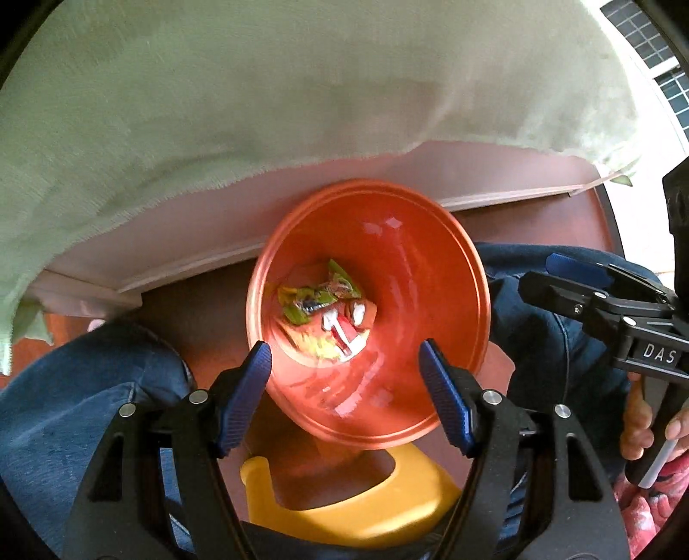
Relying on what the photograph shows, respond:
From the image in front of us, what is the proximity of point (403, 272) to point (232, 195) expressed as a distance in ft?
0.845

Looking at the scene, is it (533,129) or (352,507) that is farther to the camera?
(352,507)

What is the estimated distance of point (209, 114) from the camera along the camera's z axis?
0.258 feet

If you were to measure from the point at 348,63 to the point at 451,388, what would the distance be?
126mm

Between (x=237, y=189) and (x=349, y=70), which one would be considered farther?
(x=237, y=189)

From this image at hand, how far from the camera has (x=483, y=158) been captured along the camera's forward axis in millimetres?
252

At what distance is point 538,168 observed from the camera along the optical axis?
0.343 metres

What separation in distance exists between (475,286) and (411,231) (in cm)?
9.6

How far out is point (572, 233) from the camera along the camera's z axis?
84.5cm

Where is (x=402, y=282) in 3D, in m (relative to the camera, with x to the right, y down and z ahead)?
(0.081, 0.004, 0.385)

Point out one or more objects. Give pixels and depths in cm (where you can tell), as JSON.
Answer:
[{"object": "trash", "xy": [325, 312], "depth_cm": 42.5}, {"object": "orange bin", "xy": [431, 267], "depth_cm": 31.7}, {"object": "yellow stool", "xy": [345, 517]}, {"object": "green cloth", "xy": [259, 108], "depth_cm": 8.8}]

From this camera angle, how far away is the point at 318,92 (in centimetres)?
9.1

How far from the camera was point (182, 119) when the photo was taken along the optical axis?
73 mm

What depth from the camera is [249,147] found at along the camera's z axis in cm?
11.3

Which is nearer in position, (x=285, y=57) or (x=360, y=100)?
(x=285, y=57)

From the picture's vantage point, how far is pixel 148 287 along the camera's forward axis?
0.323 m

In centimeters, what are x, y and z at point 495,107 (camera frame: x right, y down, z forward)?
(9.7, -11.3, 12.7)

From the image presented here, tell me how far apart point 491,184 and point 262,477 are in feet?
2.035
